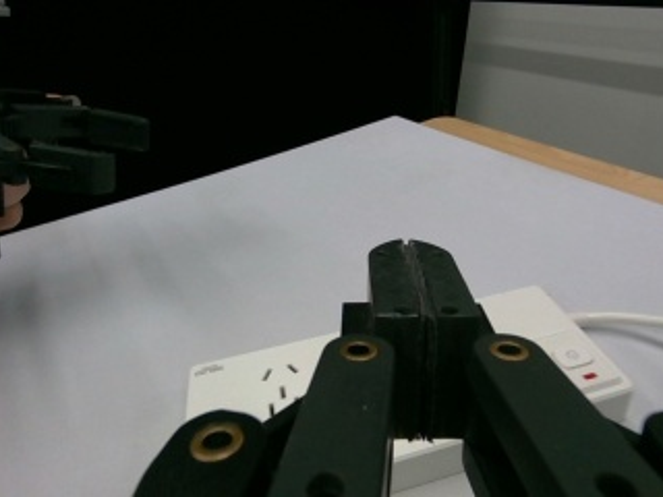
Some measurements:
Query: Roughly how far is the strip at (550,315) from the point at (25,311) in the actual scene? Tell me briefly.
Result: Looks like 36.6 centimeters.
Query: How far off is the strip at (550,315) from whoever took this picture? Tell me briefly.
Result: Approximately 24.6 centimeters.
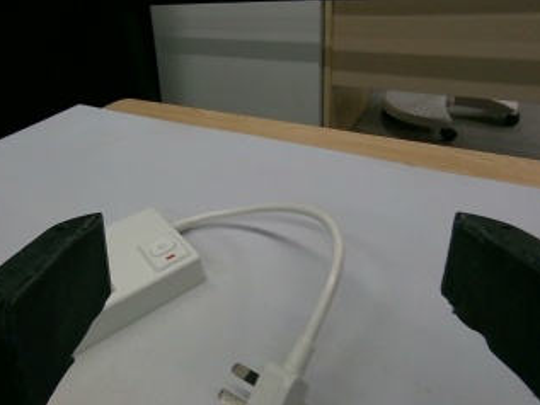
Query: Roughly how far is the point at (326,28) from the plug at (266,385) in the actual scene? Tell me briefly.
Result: Looks like 143.2 centimeters.
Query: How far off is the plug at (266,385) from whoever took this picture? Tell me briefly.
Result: Approximately 17.1 centimeters.
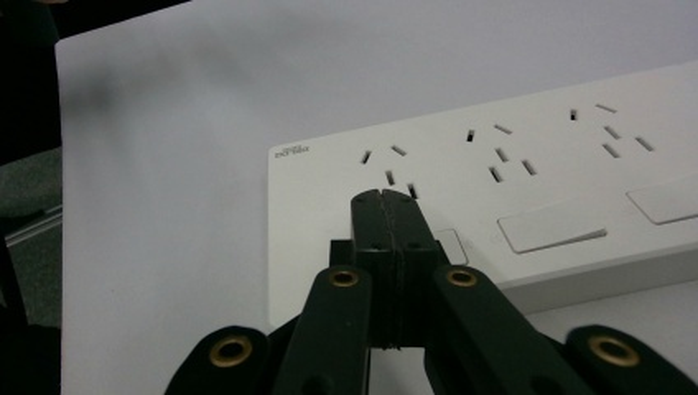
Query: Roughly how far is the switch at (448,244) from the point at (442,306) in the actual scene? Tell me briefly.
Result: Looks like 4.9 centimeters.
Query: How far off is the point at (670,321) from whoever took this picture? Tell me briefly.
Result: Approximately 11.2 centimeters.
